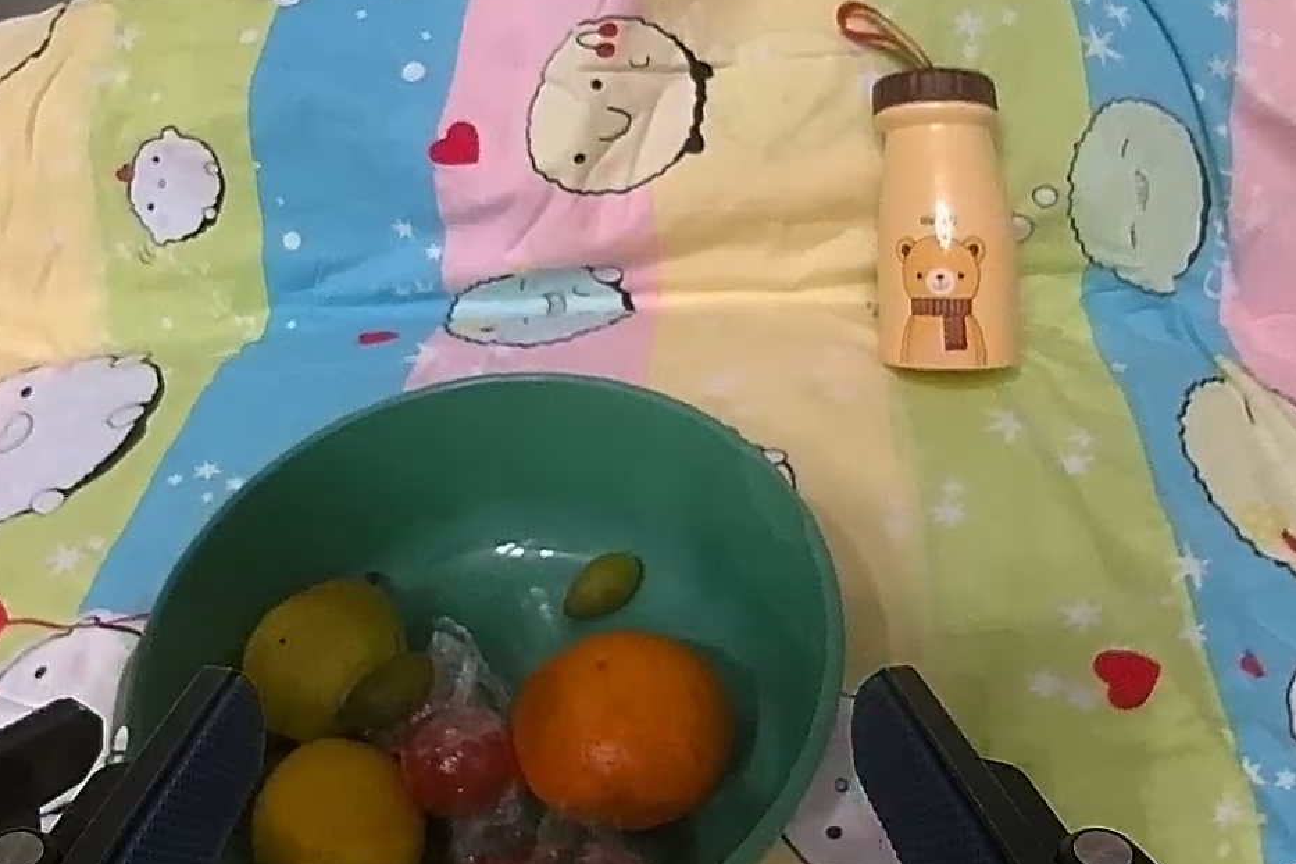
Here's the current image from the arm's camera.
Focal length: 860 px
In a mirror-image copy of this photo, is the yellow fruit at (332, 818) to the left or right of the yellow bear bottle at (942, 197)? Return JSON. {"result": "right"}
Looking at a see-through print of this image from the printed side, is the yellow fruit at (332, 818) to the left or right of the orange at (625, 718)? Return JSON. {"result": "left"}
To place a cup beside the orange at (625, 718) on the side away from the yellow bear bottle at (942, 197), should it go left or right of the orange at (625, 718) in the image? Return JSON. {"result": "left"}
